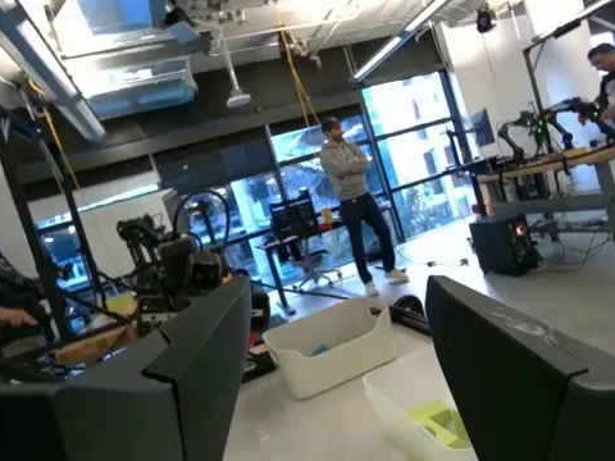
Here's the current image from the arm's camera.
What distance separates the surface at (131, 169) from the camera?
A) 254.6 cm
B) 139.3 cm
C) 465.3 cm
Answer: C
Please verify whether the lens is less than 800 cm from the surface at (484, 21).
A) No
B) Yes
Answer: B
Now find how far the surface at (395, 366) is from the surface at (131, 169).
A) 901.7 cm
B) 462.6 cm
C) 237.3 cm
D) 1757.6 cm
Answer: B
